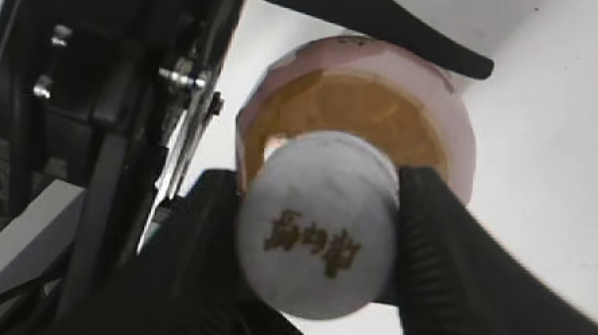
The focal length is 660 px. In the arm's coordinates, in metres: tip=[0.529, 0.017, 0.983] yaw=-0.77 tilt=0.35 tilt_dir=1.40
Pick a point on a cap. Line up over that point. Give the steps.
Cap: at (317, 244)
Going straight down, the gripper lands at: (320, 218)
Offset right in the image ~ 0.002 m
Offset up in the image ~ -0.001 m
Image right, in the arm's axes = (cos(yaw), sin(yaw)) = (cos(-0.77), sin(-0.77)) = (0.718, -0.696)
Image up, in the arm's axes = (-sin(yaw), cos(yaw)) = (0.696, 0.718)
Move = offset right * image right + offset up * image up = 0.002 * (0.718, -0.696) + (-0.001) * (0.696, 0.718) = (0.001, -0.002) m
Goal = tip + move = (0.529, 0.017) + (0.001, -0.002) = (0.530, 0.015) m
Distance to move = sqrt(0.001**2 + (-0.002)**2) = 0.002 m
Lined up to begin with (within 0.02 m)? 0.002 < 0.02, so yes
